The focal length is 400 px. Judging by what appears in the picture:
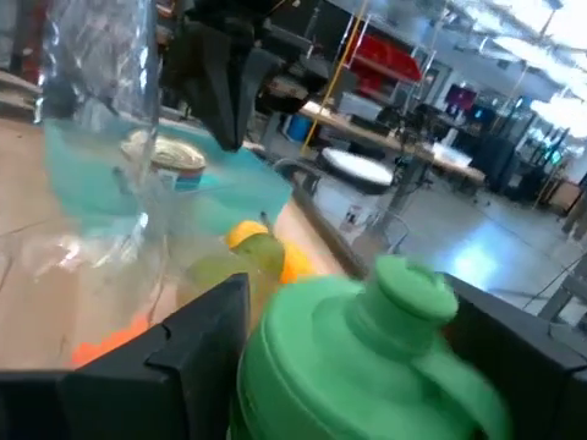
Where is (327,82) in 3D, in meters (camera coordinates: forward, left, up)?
(0.345, -0.030, 0.120)

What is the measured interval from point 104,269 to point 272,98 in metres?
0.203

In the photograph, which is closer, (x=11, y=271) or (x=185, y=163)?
(x=11, y=271)

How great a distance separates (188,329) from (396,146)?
2516mm

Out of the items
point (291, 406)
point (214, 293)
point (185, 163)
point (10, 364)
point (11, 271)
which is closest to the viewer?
point (291, 406)

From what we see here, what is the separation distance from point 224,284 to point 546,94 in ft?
19.112

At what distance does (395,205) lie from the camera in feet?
9.561

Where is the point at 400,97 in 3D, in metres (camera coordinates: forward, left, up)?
(3.239, -0.886, 1.016)

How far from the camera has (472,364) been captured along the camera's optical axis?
7.9 cm

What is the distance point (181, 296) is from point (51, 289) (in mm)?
92

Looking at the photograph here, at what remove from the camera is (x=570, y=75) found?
464.3 centimetres

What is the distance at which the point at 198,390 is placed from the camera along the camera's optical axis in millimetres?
68

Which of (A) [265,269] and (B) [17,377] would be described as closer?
(B) [17,377]

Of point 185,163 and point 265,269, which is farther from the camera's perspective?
point 185,163

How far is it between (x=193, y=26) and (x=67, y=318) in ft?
0.713

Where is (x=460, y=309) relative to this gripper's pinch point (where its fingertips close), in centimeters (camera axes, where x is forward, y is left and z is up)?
(-2.5, -2.4, 0.0)

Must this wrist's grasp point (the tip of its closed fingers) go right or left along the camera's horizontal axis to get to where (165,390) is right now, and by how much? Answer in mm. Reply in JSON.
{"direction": "left", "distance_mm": 30}

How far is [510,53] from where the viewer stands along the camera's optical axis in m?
4.709

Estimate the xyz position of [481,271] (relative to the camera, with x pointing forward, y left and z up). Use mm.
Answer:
(2825, -1364, -377)

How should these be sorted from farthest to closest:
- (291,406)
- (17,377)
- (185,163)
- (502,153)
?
(502,153) → (185,163) → (291,406) → (17,377)

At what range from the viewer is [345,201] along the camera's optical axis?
216.4 centimetres

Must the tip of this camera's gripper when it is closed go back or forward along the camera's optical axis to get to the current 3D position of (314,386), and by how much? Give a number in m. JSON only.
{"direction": "back", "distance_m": 0.043}

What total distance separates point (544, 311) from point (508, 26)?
3644 millimetres

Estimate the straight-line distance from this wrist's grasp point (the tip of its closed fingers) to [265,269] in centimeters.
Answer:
20.3

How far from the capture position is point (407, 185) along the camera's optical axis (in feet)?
9.205

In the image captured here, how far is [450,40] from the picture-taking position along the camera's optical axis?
4601 millimetres

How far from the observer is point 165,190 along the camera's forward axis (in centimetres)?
43.7
